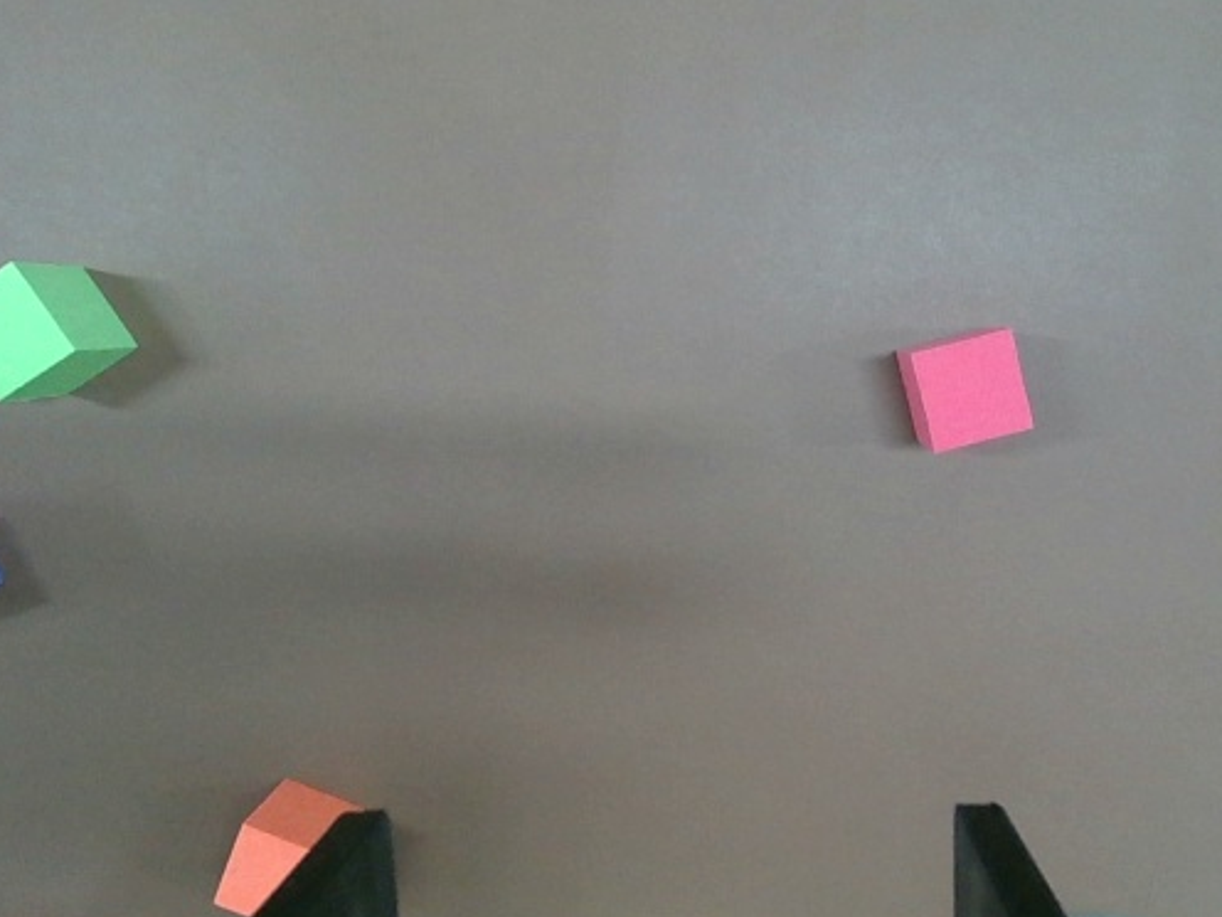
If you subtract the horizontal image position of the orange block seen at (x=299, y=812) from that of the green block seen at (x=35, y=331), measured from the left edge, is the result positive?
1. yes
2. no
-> 2
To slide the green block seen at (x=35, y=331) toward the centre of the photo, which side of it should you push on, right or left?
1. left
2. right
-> 1
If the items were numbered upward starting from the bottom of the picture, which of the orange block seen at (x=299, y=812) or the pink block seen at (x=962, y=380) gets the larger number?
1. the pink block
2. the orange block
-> 1
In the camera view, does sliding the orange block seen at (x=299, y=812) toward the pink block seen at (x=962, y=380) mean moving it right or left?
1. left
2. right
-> 2
